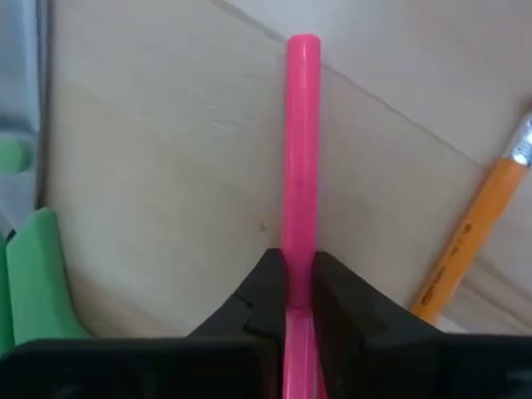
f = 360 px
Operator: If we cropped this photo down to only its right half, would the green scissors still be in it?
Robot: no
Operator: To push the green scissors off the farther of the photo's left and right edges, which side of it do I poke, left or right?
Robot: left
